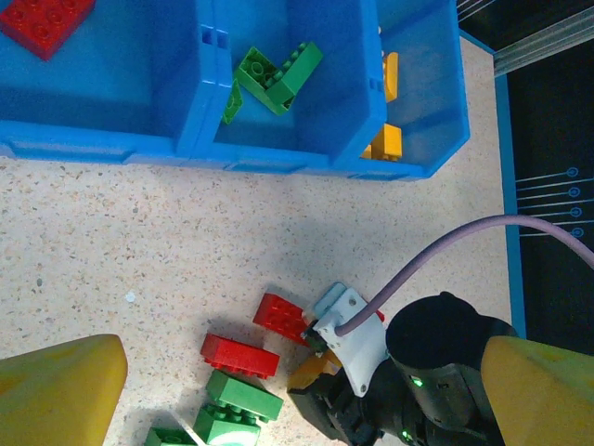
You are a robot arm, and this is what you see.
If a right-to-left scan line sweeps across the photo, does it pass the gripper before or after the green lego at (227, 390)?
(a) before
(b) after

a

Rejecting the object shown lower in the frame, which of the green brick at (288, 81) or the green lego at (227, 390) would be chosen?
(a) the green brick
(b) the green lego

a

